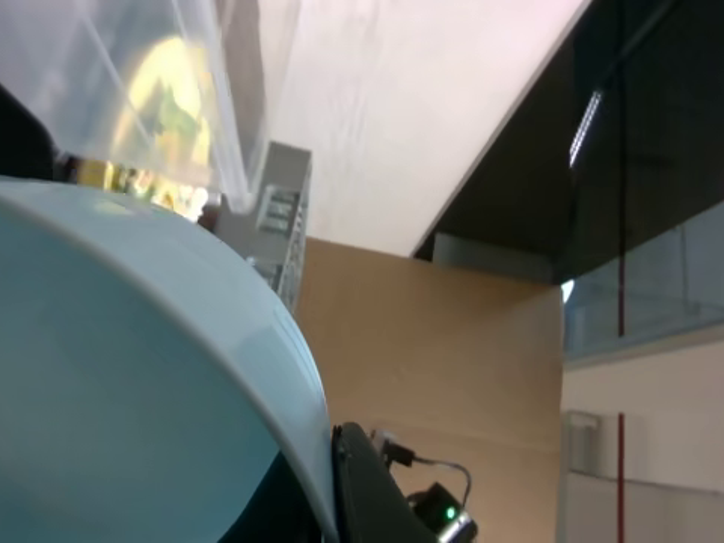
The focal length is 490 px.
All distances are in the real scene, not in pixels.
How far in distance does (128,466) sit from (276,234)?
0.442 m

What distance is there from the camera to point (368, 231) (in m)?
1.193

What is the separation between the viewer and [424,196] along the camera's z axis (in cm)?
99.0

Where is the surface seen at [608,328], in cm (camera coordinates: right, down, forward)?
(124.5, 28.8, 258.4)

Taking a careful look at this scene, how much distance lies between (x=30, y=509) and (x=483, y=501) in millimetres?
1172

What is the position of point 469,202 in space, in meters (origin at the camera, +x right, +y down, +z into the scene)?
(0.220, -0.142, 1.037)

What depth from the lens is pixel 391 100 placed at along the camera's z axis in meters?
0.727

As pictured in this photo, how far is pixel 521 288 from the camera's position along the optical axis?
132.5 cm

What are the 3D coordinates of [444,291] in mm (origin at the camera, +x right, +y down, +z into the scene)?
(207, 53, 1281)

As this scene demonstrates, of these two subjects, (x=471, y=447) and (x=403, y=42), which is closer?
(x=403, y=42)

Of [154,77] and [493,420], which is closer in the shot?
[154,77]

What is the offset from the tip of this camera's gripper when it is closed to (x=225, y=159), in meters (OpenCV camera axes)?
(-0.038, -0.072, 0.070)

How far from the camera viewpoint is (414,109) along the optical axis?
2.426 feet

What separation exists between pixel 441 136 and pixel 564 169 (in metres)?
0.273

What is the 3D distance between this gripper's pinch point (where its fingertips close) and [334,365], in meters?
1.094

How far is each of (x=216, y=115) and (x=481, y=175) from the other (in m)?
0.842

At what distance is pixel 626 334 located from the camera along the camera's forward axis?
2.487 m

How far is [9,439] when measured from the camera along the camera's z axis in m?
0.129

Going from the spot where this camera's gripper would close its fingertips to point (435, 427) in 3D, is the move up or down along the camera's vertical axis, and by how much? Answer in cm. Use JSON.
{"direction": "down", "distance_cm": 33.6}

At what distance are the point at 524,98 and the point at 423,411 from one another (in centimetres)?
74.4

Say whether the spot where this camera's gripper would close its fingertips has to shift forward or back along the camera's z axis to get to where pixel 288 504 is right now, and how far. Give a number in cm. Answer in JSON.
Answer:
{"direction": "back", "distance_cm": 3.1}

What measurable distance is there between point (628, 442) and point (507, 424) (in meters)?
1.803

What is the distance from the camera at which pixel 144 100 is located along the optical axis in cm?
14.3

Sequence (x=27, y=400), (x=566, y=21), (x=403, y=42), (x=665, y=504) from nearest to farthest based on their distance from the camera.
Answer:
(x=27, y=400)
(x=566, y=21)
(x=403, y=42)
(x=665, y=504)

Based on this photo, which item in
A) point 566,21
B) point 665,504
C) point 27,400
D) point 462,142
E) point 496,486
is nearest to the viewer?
point 27,400

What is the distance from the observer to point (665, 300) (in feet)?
7.430

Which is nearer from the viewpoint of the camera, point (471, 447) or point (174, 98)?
point (174, 98)
